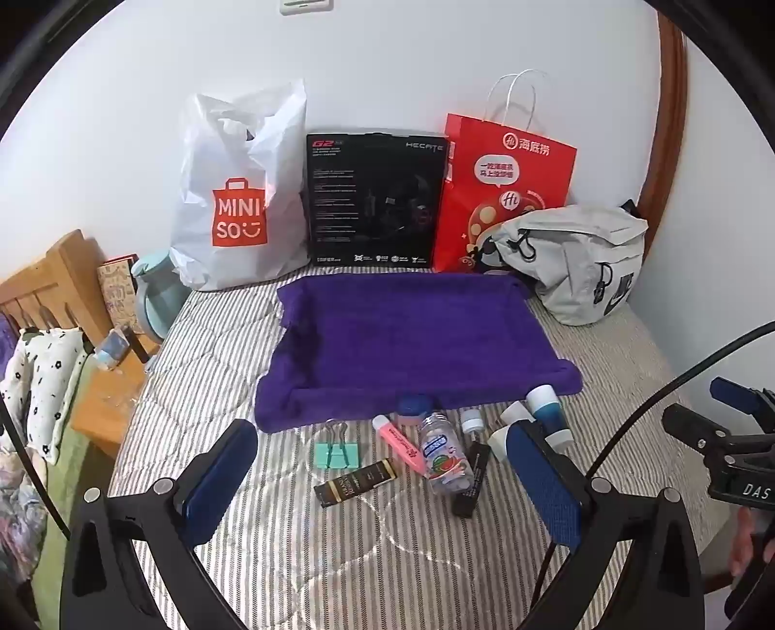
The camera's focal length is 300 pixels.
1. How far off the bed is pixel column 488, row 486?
approx. 0.0 centimeters
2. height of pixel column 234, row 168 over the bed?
approx. 21.0 centimeters
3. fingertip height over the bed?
approx. 16.5 centimeters
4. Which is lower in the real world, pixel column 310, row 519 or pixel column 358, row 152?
pixel column 310, row 519
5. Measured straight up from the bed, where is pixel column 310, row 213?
approx. 10.8 centimeters
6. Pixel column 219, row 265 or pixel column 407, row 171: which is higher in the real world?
pixel column 407, row 171
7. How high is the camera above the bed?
approx. 28.2 centimeters
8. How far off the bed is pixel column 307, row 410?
approx. 1.7 centimeters
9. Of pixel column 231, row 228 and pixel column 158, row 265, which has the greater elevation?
pixel column 231, row 228
